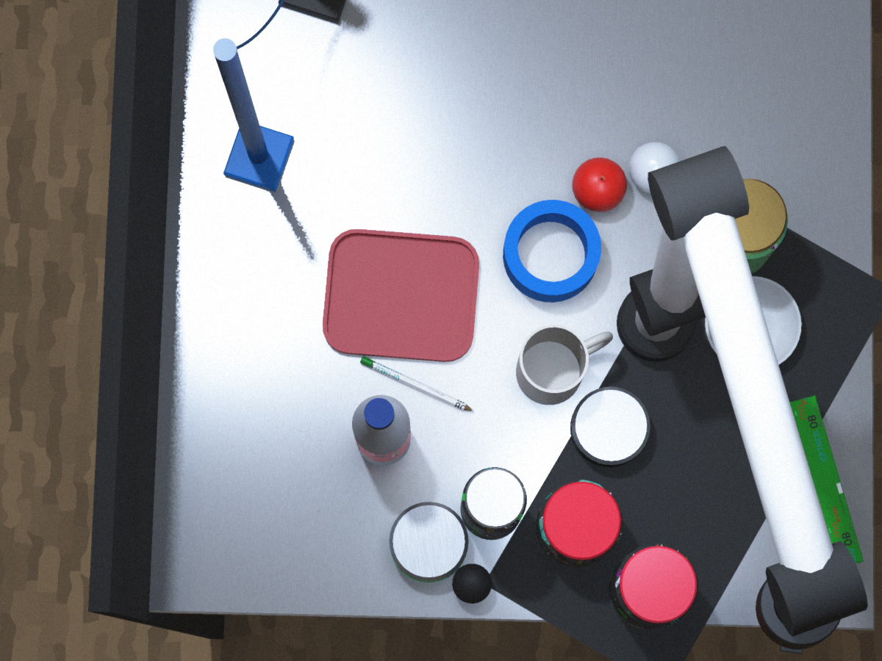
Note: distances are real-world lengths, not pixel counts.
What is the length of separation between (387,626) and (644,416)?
101.0 cm

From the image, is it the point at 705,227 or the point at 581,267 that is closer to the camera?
the point at 705,227

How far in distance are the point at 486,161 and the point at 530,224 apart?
0.09 metres

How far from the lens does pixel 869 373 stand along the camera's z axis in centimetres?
250.2

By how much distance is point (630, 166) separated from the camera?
2.50 metres

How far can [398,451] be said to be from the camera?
238.7cm

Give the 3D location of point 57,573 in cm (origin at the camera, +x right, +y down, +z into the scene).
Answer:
(-56.7, 35.9, 336.9)

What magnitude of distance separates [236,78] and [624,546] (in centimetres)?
68.6

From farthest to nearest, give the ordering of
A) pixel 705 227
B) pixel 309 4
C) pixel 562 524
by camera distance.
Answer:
1. pixel 309 4
2. pixel 562 524
3. pixel 705 227

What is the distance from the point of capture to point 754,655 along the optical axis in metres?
3.35

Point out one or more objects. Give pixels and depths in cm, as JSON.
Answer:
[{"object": "tray", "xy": [400, 295], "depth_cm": 251.0}]

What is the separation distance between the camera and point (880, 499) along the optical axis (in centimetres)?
339.2

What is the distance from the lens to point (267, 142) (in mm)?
2524

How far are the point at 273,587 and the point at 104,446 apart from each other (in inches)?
14.08

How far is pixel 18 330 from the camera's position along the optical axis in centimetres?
342.5

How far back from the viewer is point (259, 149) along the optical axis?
246.1 cm

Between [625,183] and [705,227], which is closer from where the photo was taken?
[705,227]

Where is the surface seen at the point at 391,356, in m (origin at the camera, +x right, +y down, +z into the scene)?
(-0.054, 0.029, 2.494)
